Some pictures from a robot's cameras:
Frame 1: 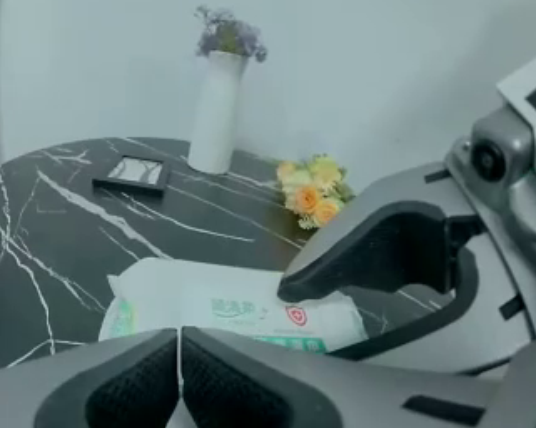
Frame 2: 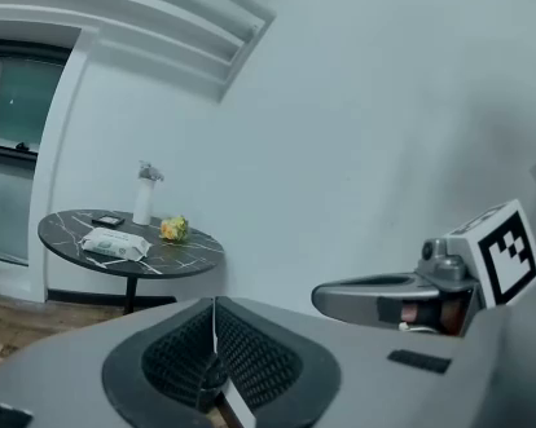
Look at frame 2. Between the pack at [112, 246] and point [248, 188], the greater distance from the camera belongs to point [248, 188].
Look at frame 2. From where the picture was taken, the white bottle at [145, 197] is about 84.7 cm away.
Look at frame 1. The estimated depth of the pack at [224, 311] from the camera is 15.2 cm.
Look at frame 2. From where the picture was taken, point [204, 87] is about 119.1 cm away.
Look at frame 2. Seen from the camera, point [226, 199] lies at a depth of 100.6 cm.
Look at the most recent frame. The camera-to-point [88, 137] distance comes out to 78.0 cm.
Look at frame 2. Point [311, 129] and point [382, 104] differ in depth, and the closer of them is point [382, 104].
